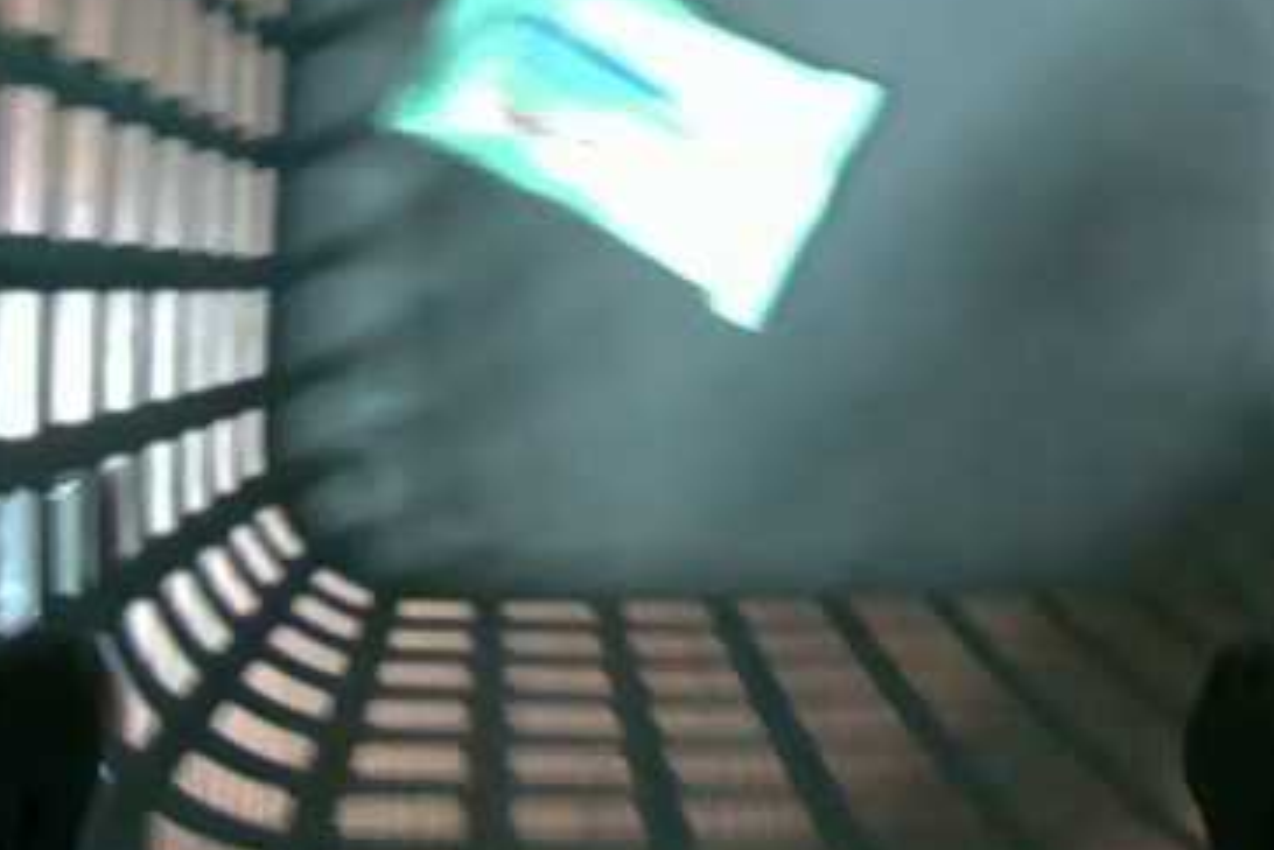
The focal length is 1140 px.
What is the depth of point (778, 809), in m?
0.25
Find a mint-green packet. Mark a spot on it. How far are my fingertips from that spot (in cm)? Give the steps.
Where the fingertips would meet: pixel (623, 697), depth ≈ 9.5 cm
Mint-green packet: pixel (614, 103), depth ≈ 35.2 cm
Ahead = object depth - fingertip depth = 35.2 - 9.5 = 25.7 cm
Right of the fingertips ≈ -0.5 cm
Down from the fingertips ≈ -9.3 cm
Total distance = sqrt(ahead^2 + right^2 + down^2) = sqrt(25.7^2 + (-0.5)^2 + (-9.3)^2) = 27.3 cm
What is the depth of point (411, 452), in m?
0.36
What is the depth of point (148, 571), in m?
0.25
